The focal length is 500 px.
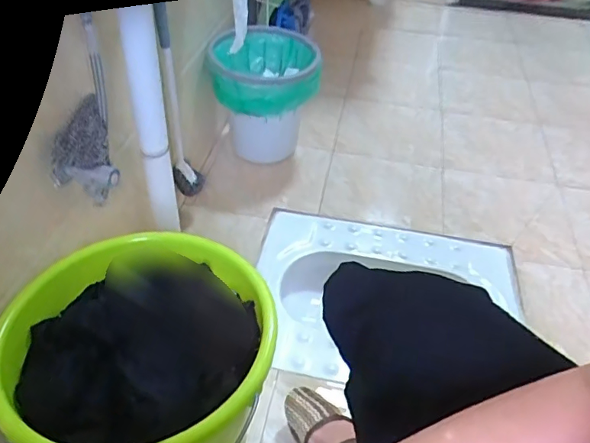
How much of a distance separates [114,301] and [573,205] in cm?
115.6

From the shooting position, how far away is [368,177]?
1.283m

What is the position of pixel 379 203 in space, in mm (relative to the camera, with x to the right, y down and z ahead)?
(209, -44, 1244)

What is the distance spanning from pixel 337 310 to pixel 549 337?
2.525 ft

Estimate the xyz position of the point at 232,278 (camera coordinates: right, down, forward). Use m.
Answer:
(-0.083, 0.076, 0.672)

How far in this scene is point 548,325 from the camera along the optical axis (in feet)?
3.388

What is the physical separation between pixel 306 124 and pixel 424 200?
358 millimetres

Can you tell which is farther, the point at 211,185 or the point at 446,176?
the point at 446,176

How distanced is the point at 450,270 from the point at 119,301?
2.514 feet

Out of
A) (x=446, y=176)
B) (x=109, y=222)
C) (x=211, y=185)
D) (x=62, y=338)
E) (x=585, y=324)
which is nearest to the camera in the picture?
(x=62, y=338)

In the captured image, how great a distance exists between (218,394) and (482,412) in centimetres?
32.1

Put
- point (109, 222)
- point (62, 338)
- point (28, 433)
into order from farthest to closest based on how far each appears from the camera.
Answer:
1. point (109, 222)
2. point (62, 338)
3. point (28, 433)

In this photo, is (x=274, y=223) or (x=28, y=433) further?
(x=274, y=223)

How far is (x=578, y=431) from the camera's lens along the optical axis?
0.930 ft

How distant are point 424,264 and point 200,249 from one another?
1.982 ft

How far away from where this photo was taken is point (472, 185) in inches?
51.33

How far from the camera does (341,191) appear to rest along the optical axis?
124.3cm

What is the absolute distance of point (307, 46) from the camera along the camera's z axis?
121.3 centimetres

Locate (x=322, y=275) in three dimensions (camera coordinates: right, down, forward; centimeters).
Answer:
(6.1, 12.0, 112.6)

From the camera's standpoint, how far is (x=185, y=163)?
1.077m

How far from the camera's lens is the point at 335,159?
1279mm

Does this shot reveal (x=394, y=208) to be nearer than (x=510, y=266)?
No

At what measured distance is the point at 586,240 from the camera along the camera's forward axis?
1.187 meters
